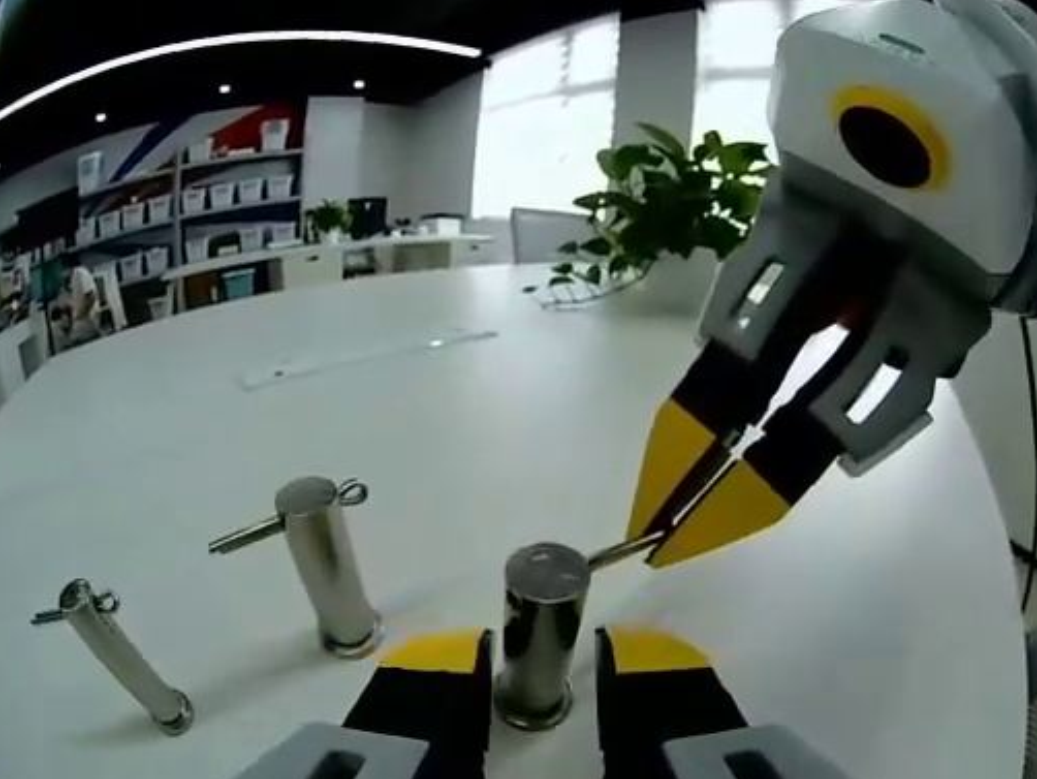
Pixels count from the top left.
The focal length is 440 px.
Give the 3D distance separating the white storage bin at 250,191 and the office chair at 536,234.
About 412.1 centimeters
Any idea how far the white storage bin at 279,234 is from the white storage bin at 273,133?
About 130.3 centimeters
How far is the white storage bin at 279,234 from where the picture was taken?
About 393.4 centimeters
